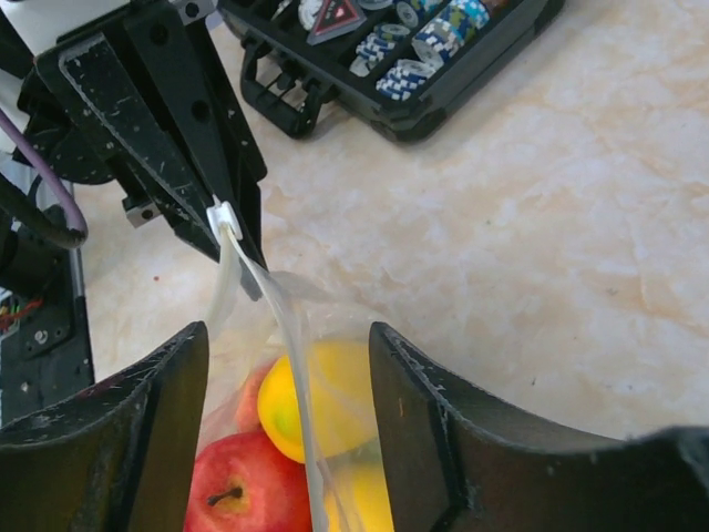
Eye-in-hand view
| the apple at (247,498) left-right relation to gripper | left |
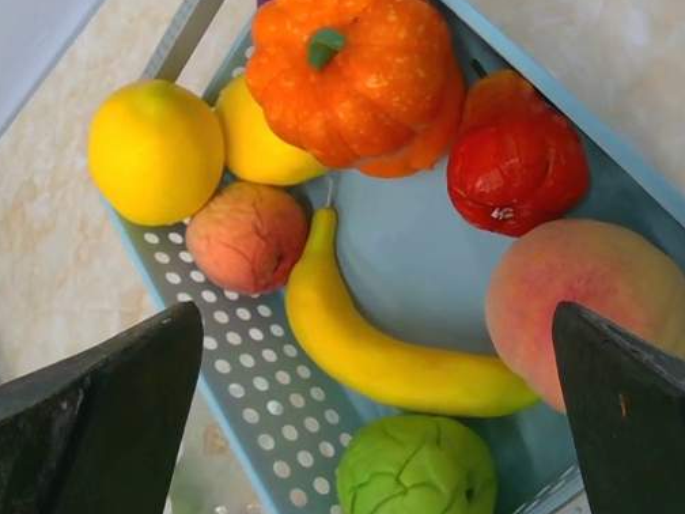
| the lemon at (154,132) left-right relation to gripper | left |
